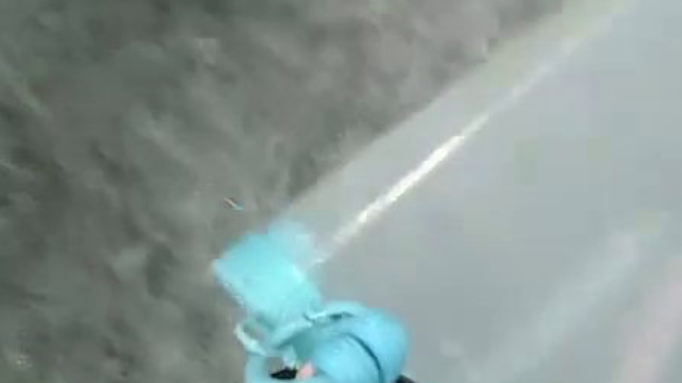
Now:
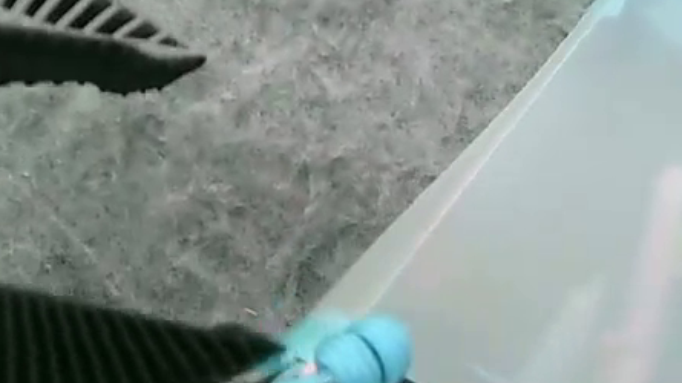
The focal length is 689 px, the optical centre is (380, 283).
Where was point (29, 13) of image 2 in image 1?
out of view
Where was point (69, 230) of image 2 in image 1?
[14, 77]
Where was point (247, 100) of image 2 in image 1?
out of view
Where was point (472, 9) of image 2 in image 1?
out of view
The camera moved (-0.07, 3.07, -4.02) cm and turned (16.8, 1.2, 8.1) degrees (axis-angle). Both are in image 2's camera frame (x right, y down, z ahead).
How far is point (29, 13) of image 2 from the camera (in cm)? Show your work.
Match in image 1: out of view, so can't triangulate
Depth by eye ≈ 13.1 cm
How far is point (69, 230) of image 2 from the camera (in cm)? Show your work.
Match in image 1: (14, 77)
Lens distortion: small
Without the rotation = (14, 77) rotated by (-16.8, -1.2, -8.1) degrees = (-3, 336)
Disparity in y = 336 - 230 = 106 px
Pixels from centre = 336 - 283 = 53 px
Depth = (focal length × move down - pixels from centre × move ahead) / disparity = (689 × 3.07 - 53 × (-4.02)) / 106 = (2115.23 - (-213.06)) / 106 = 2328.29 / 106 = 22.0 cm
